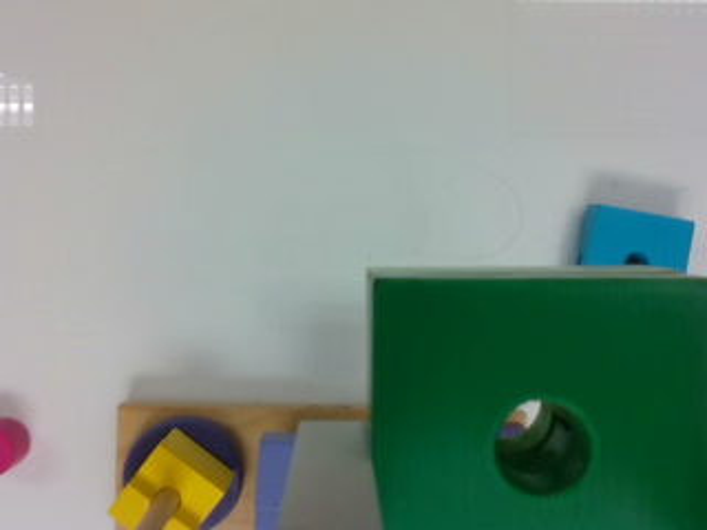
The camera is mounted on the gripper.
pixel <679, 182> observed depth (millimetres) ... 487
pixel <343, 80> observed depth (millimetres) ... 475
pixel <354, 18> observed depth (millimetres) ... 474
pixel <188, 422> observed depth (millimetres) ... 444
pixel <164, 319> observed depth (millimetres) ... 478
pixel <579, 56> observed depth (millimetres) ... 479
